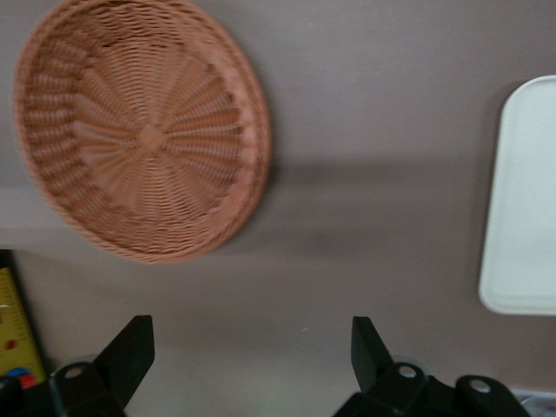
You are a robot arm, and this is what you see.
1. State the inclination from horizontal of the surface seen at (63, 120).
54°.
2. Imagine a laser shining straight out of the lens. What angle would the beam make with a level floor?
70°.
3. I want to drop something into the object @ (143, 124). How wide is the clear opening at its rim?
27.6 cm.
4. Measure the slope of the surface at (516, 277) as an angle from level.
1°.
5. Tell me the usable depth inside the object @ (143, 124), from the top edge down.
4.5 cm.
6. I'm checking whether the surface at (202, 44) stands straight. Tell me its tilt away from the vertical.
35°.
